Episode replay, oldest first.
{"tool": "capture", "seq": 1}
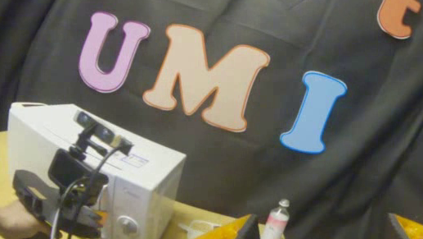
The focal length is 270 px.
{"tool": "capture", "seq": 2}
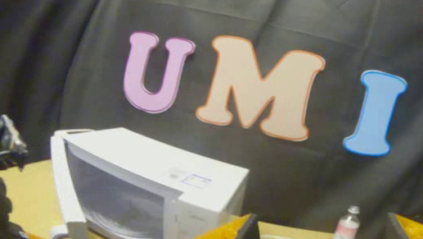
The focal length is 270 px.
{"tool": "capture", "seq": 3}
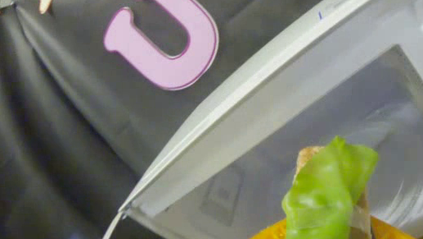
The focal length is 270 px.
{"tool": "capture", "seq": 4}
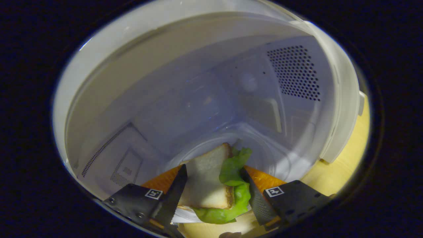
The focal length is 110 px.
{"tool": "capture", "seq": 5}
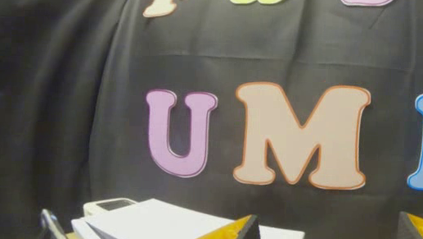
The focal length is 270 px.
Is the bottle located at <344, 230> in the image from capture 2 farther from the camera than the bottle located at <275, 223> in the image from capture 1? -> No.
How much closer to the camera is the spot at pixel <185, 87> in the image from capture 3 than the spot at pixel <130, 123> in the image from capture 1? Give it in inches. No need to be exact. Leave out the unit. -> 12
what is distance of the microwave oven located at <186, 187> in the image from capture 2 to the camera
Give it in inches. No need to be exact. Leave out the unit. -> 20
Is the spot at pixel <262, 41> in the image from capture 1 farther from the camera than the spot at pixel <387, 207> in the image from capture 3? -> Yes.
